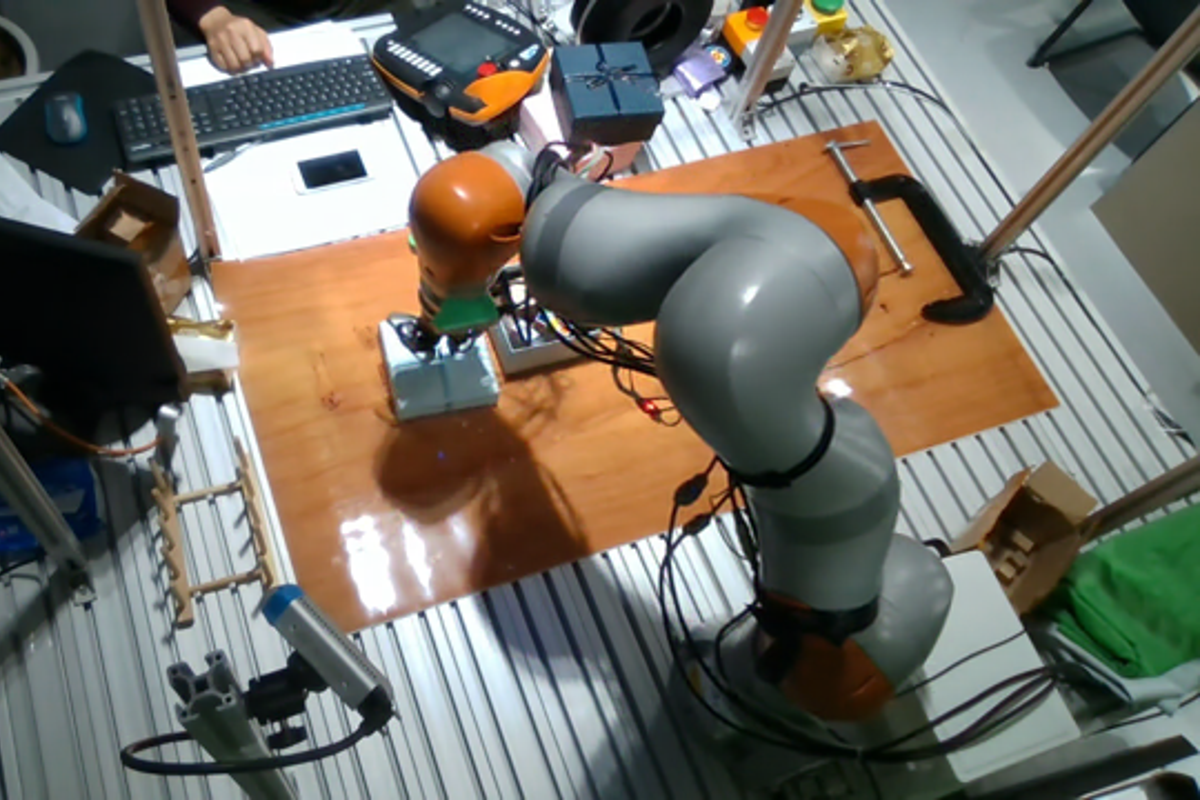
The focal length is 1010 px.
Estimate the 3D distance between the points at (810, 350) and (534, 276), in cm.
28.3
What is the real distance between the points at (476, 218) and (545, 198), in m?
0.100
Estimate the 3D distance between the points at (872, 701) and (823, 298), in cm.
40.8
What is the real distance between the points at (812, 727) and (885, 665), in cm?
9.5
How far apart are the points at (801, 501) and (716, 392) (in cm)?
16.0
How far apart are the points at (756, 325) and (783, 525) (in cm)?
22.5
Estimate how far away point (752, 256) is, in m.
0.796
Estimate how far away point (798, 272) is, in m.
0.783
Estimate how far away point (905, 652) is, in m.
0.946
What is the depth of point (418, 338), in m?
1.404
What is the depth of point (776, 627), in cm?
95.4
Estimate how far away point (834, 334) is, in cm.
80.0
